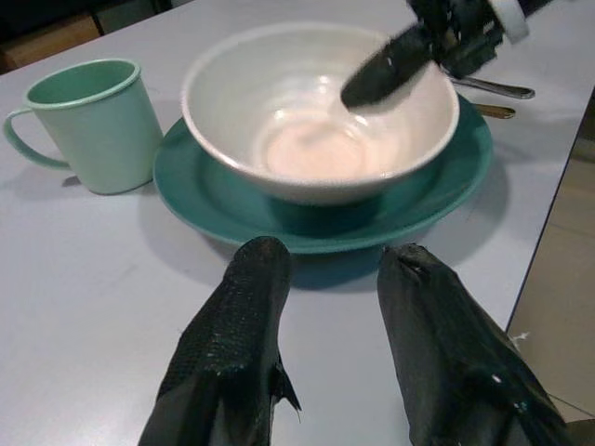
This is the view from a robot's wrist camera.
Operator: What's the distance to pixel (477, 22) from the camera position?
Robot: 19.7 cm
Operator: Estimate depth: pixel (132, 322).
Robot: 20.9 cm
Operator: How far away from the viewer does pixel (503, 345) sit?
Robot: 6.1 cm
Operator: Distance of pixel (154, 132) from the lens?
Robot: 28.8 cm
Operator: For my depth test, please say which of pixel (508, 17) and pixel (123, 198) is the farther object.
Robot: pixel (123, 198)
